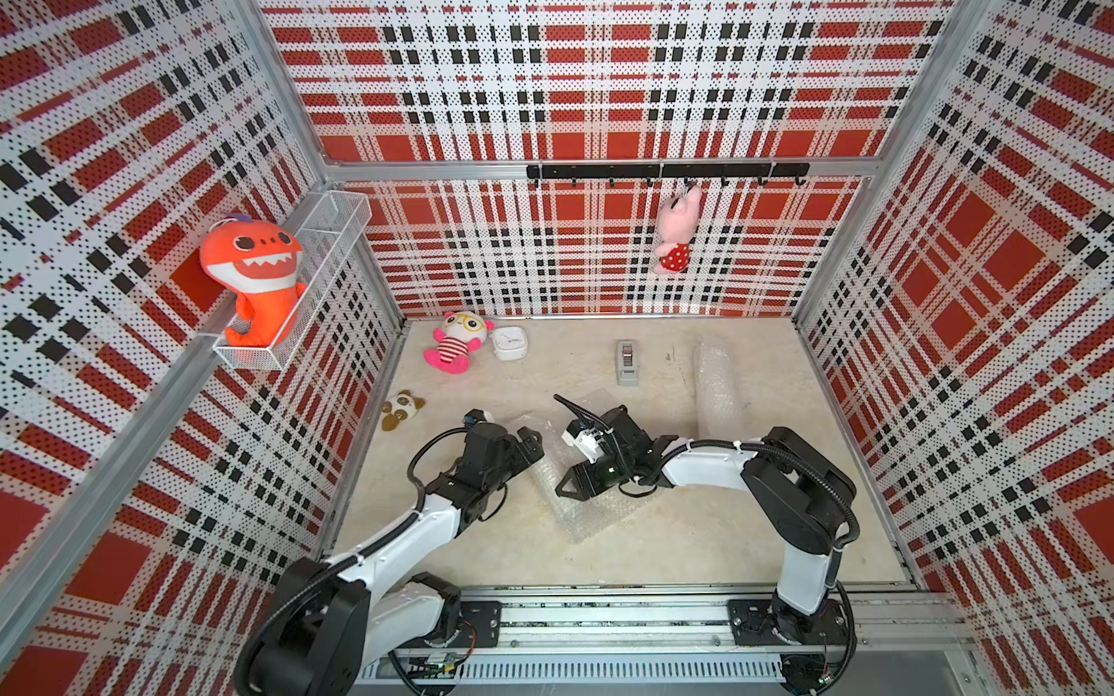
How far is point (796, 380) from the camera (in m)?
1.09
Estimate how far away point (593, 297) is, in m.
1.26
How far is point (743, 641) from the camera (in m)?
0.73
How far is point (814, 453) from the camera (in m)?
0.52
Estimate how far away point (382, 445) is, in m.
0.99
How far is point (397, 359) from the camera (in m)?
1.18
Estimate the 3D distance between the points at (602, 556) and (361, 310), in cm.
84.4
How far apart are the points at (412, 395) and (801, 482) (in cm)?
88.5
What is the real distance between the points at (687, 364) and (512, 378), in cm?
46.8
